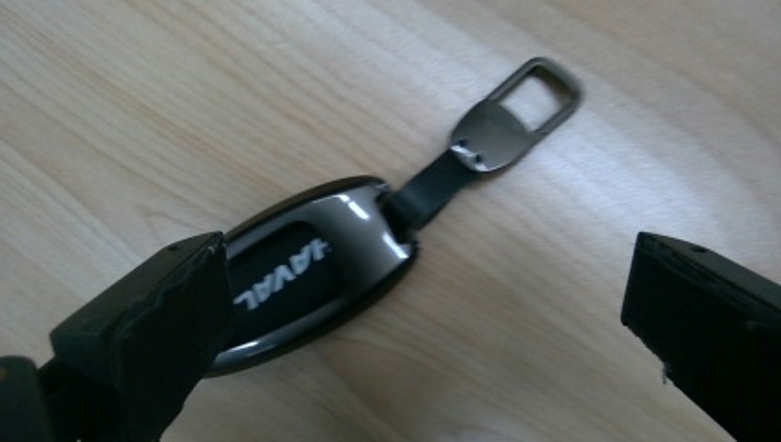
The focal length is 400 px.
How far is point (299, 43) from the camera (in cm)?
13.5
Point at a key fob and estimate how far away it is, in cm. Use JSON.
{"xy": [317, 258], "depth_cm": 12.4}
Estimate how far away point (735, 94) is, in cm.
12.2
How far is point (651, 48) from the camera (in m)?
0.124
